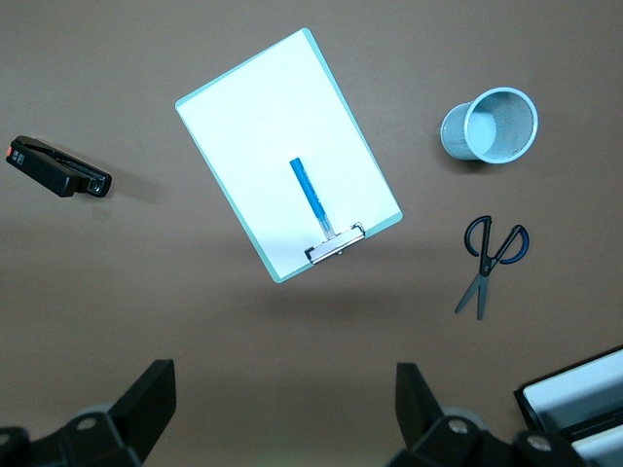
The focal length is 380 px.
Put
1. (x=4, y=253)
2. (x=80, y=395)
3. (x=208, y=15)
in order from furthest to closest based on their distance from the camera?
(x=80, y=395), (x=4, y=253), (x=208, y=15)

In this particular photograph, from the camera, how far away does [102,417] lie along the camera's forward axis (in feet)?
0.35

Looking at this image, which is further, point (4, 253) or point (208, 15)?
point (4, 253)

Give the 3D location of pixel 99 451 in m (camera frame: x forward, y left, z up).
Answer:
(0.090, 0.051, -0.052)

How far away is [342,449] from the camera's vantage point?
0.63 metres

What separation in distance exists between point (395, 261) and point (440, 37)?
1.075ft

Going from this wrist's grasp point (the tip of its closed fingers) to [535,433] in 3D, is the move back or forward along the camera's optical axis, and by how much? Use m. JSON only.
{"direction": "back", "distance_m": 0.064}

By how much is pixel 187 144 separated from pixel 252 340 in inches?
12.56

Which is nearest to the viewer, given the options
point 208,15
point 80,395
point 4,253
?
point 208,15

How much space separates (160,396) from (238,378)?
51.8cm

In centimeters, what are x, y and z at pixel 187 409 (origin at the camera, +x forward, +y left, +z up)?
(62.5, 21.1, -29.1)

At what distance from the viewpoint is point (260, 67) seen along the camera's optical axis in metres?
0.54

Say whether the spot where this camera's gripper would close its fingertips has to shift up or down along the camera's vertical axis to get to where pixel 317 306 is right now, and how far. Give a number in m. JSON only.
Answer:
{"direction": "down", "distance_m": 0.053}

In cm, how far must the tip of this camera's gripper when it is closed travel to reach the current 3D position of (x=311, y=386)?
49.0

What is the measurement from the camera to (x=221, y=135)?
1.810 feet

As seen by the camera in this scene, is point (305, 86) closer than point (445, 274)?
Yes

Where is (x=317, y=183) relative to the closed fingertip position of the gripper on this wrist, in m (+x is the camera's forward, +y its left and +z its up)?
(0.396, -0.017, 0.137)

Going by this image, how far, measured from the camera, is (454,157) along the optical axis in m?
0.55

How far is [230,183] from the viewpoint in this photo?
56.3cm

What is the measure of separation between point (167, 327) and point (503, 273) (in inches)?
21.10

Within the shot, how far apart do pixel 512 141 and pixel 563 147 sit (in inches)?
4.72

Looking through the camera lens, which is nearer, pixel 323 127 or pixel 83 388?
pixel 323 127

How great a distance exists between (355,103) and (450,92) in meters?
0.14

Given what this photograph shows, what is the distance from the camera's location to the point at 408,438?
0.424 feet

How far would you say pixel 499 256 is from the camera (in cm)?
57.1

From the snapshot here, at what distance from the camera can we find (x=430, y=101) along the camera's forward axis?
21.30 inches

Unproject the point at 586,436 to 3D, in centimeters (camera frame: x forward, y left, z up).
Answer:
(49.8, -36.3, -26.8)
